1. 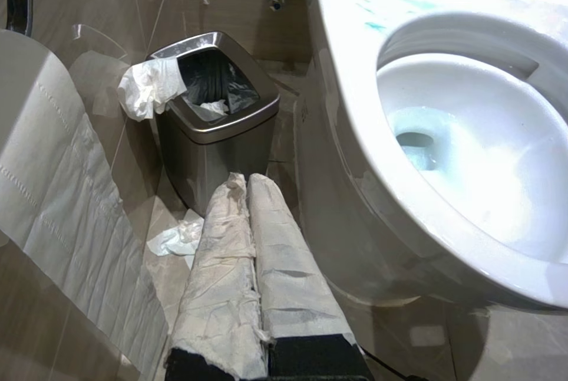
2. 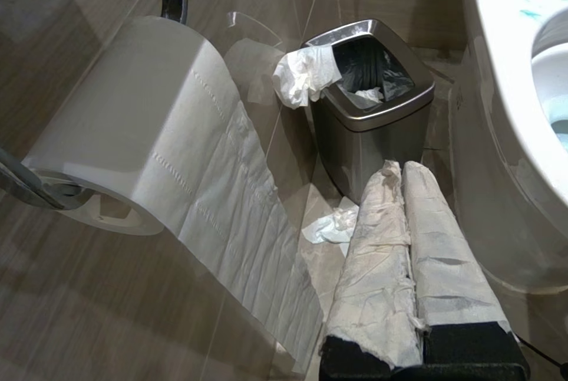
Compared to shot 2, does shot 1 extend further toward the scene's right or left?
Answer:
right
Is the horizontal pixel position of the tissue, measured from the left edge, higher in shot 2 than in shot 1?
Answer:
yes
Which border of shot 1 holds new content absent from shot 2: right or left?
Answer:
right
